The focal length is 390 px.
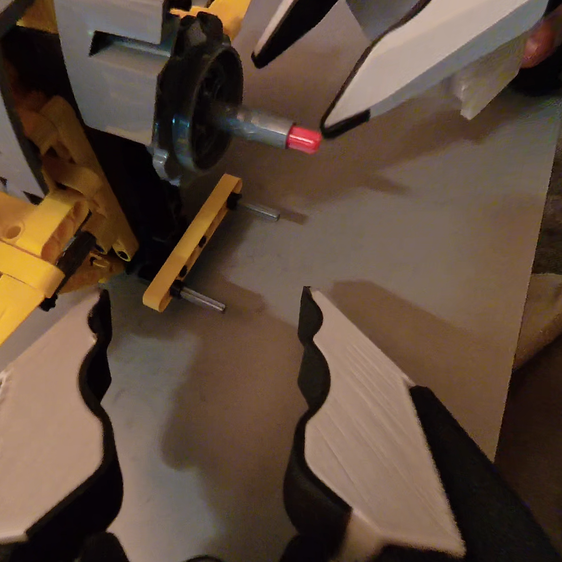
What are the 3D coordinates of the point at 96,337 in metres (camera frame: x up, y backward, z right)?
(-0.016, -0.097, -0.050)

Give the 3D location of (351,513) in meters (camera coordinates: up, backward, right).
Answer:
(-0.039, -0.063, 0.011)

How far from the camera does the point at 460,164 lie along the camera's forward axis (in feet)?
0.736

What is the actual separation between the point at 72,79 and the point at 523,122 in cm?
22.7

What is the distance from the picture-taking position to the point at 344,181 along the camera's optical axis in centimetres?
21.6

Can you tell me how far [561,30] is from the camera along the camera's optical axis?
19.8cm

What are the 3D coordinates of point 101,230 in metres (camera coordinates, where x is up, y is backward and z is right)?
(0.017, -0.128, -0.062)

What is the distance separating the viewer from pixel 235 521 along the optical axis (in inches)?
5.25

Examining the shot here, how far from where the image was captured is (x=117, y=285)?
0.178m

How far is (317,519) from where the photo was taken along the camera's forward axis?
68 millimetres

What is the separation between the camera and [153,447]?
14.3 centimetres

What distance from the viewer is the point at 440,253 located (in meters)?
0.197

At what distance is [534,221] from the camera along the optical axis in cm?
20.8
